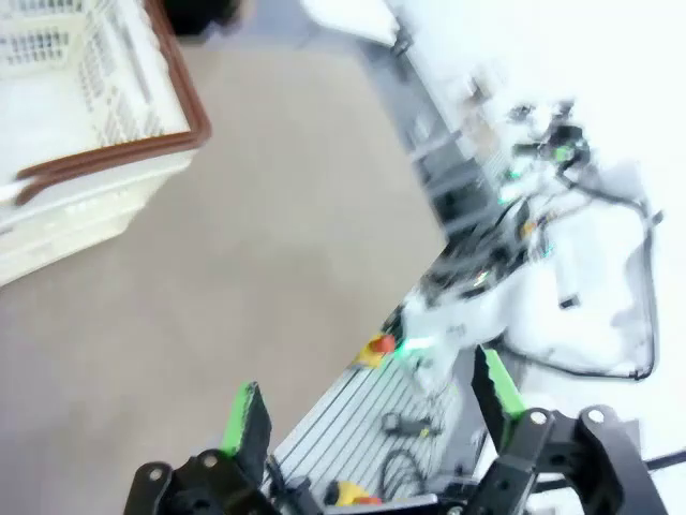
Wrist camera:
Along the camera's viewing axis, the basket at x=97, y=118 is 0.349 m out.
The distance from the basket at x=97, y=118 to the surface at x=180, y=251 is 0.194 m.
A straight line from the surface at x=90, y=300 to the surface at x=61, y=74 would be 0.292 m long.
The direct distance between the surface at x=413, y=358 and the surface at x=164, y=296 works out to 0.707 m.
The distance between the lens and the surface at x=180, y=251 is 0.455 m.
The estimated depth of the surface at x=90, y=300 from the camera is 0.351 m.
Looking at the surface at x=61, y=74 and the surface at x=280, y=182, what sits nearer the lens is the surface at x=61, y=74.
